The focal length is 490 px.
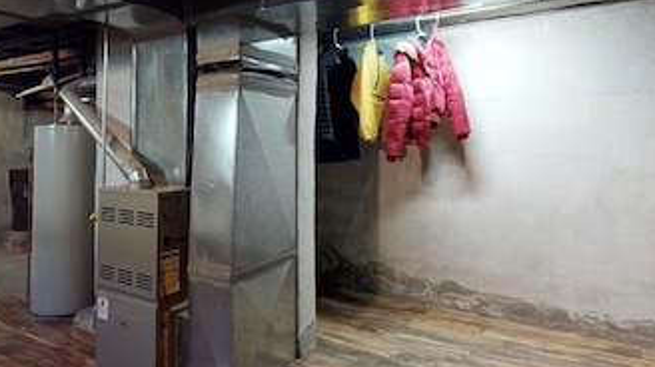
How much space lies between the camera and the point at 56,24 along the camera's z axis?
329 centimetres

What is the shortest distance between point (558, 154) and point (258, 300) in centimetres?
229

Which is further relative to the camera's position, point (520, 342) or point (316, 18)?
point (520, 342)

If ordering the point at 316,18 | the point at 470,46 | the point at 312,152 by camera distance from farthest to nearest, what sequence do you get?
the point at 470,46, the point at 312,152, the point at 316,18

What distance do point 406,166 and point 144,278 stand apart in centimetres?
230

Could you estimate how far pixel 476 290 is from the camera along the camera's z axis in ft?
13.0

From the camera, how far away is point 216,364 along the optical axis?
250 cm

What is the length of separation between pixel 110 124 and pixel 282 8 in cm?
151

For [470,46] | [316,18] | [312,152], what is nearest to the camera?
[316,18]

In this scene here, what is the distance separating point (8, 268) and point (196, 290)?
3477 mm

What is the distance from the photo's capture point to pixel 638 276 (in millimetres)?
3501

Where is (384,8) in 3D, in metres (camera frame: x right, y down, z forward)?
(0.25, -0.81, 2.24)

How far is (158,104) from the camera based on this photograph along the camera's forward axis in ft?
9.10

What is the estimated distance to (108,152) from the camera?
2746mm

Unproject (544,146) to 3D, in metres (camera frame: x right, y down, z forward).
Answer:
(1.45, -0.28, 3.64)

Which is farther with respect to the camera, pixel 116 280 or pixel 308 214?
pixel 308 214

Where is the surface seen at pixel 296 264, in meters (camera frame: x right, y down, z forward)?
(-0.21, 0.47, 3.04)

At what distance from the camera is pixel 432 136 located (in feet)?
13.1

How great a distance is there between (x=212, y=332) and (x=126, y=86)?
5.21ft

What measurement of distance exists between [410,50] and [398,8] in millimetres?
1135

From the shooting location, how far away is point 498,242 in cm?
385

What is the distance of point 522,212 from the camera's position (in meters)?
3.76

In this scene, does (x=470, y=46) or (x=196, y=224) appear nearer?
(x=196, y=224)
